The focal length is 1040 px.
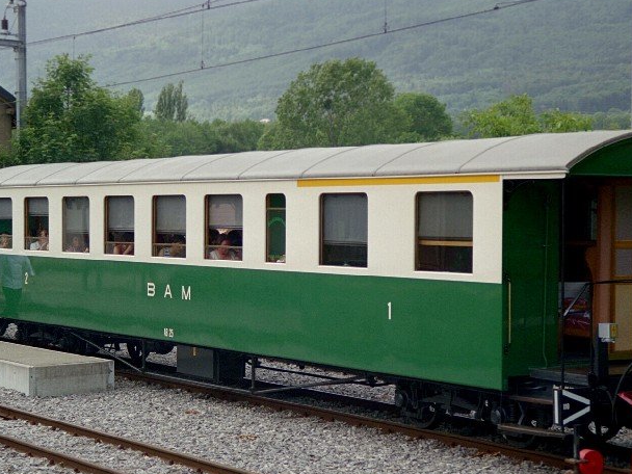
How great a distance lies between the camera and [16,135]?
30.6 m

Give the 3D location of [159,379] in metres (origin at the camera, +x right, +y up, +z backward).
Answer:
(-2.30, -2.11, -15.26)

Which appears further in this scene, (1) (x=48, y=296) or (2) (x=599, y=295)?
(1) (x=48, y=296)

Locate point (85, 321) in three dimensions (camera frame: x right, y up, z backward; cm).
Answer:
(-353, -130, -1587)

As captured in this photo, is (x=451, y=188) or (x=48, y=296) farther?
(x=48, y=296)

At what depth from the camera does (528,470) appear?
9803 millimetres

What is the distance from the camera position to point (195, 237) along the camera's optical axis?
13671 millimetres

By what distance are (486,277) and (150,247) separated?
602cm

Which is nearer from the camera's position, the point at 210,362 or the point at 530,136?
the point at 530,136

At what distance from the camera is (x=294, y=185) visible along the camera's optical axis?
12126 millimetres

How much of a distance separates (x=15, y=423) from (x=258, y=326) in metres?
3.14

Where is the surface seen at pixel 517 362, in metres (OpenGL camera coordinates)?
(1.93, -1.20, -10.00)

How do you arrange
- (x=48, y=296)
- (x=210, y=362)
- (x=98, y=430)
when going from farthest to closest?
(x=48, y=296)
(x=210, y=362)
(x=98, y=430)

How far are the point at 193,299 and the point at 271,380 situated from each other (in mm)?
2660

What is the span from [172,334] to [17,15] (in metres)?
15.9

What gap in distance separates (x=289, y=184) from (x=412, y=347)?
2.64 m

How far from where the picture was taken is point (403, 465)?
1008 centimetres

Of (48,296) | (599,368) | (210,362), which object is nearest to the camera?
(599,368)

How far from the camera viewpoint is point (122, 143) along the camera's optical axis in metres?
34.0

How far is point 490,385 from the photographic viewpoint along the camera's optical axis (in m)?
9.93

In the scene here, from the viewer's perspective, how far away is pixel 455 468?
996cm

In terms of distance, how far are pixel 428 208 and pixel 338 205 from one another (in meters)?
1.41

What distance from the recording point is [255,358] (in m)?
13.1
